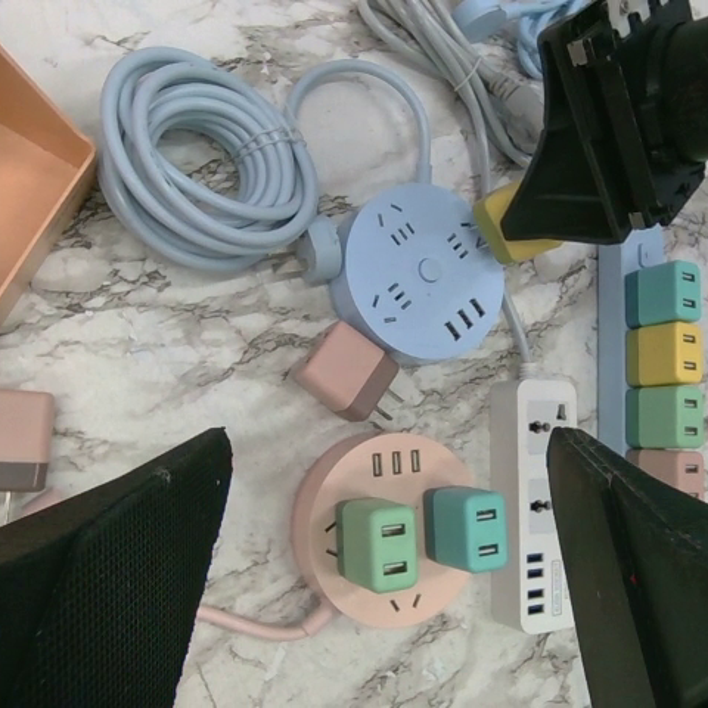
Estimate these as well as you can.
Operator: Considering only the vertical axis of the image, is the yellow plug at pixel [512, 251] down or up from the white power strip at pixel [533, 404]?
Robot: Up.
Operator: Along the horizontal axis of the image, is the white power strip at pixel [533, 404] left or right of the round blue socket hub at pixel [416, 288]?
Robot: Right.
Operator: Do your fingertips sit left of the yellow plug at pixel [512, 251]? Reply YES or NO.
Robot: YES.
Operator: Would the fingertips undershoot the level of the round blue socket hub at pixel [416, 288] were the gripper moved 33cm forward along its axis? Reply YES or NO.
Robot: NO.
